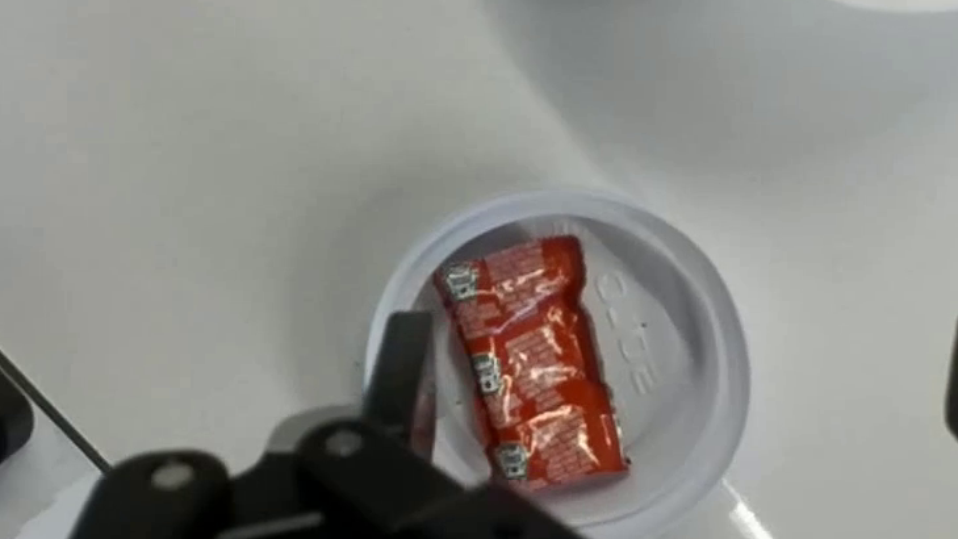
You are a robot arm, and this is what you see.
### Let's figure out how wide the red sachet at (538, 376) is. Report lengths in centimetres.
3.2 centimetres

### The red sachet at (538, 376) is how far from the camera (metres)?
0.232 metres

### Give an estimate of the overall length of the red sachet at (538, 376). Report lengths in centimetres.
6.0 centimetres

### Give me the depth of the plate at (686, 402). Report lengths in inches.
9.5 inches

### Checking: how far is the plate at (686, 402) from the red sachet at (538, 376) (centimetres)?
3.9 centimetres

